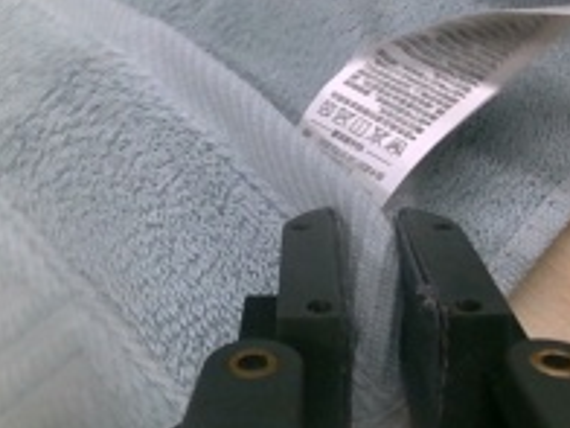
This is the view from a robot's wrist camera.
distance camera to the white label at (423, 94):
12 cm
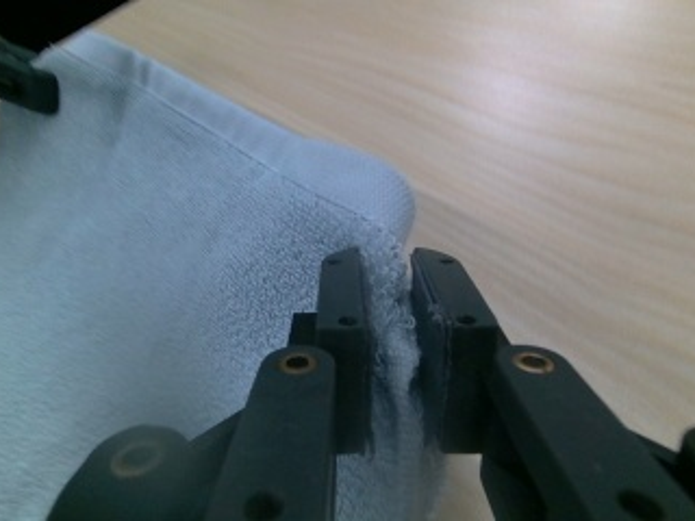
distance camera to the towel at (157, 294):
21 cm
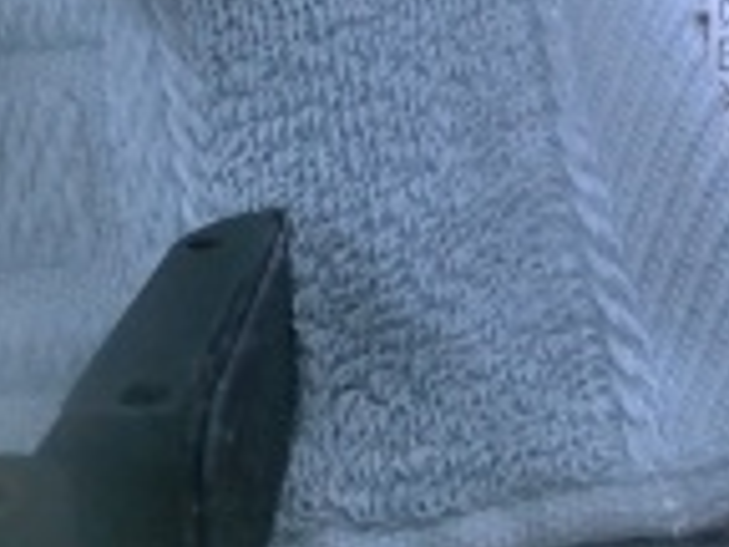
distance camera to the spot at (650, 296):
10 cm
